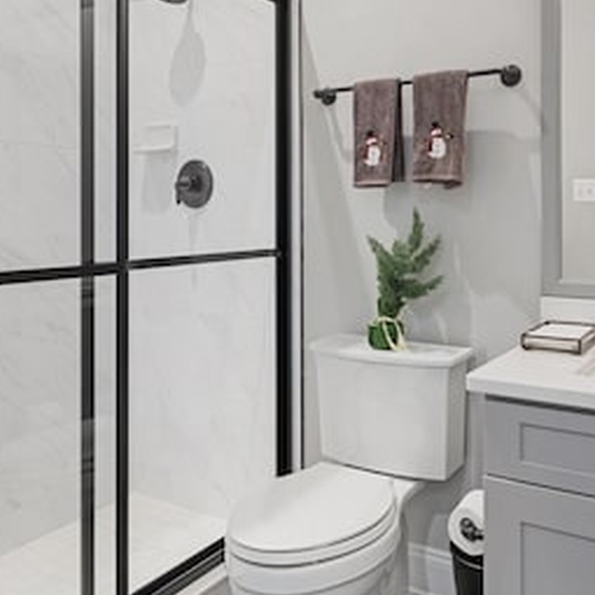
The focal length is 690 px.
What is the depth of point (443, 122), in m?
1.96
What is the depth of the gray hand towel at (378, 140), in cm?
207.6
